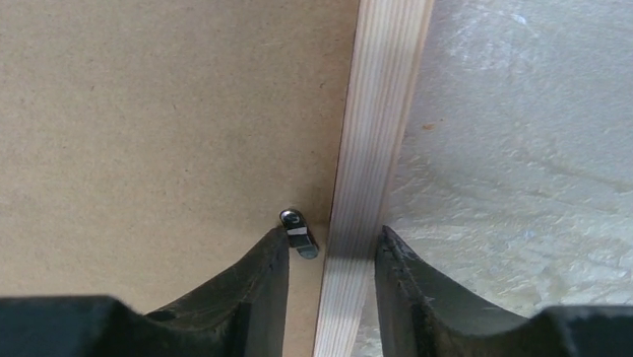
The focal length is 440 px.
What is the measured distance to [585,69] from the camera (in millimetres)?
115

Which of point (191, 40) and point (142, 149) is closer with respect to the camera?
point (191, 40)

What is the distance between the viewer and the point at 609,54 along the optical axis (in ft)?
0.366

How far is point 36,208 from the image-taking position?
6.47 inches

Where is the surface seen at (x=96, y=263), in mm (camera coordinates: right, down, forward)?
(-87, 33, 179)

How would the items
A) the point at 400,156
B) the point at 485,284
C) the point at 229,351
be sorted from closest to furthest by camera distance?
the point at 229,351 < the point at 400,156 < the point at 485,284

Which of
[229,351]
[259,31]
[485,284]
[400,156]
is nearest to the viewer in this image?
[229,351]

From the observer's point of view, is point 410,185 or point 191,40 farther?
point 410,185

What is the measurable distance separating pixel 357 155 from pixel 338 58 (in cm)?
2.8

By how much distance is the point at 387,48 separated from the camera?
0.107 m

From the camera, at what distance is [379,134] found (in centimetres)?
12.0

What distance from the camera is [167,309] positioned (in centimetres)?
7.9

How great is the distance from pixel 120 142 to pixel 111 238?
0.045m

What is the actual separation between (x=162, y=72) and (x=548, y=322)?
0.121 metres

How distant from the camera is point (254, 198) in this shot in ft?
0.506

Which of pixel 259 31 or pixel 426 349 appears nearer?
pixel 426 349

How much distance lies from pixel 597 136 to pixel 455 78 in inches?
1.90

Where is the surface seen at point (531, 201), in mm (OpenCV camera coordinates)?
(72, 8, 144)

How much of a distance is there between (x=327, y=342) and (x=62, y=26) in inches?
5.56

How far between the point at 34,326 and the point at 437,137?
0.117 meters

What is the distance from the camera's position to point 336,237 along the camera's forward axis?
0.144m

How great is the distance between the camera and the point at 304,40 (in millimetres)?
117

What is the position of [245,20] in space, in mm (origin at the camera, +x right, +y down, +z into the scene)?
(-19, -42, 116)
